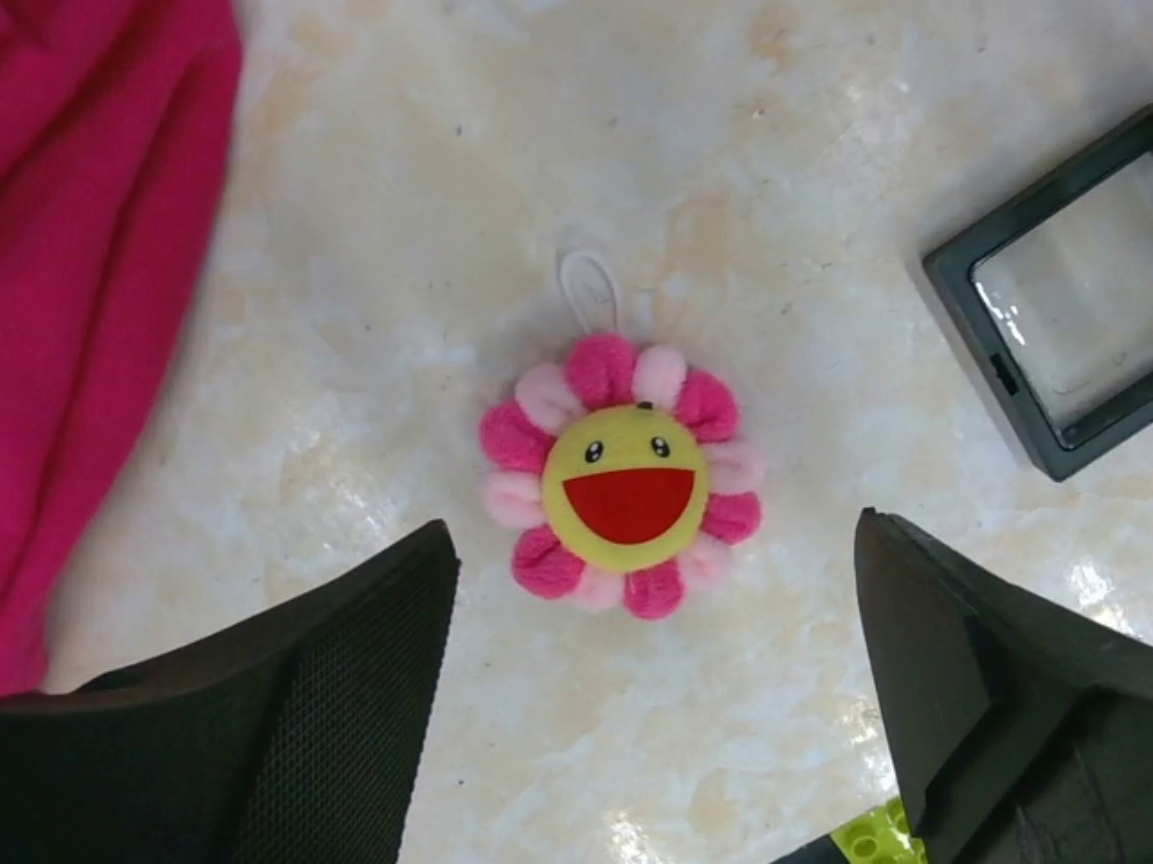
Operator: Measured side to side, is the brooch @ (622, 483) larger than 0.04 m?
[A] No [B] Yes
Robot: [B]
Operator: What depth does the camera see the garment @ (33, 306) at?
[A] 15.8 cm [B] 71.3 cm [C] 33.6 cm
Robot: [A]
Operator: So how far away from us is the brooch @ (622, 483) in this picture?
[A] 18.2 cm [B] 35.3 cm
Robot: [A]
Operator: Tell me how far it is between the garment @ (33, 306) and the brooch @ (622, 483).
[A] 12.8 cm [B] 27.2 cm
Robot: [A]
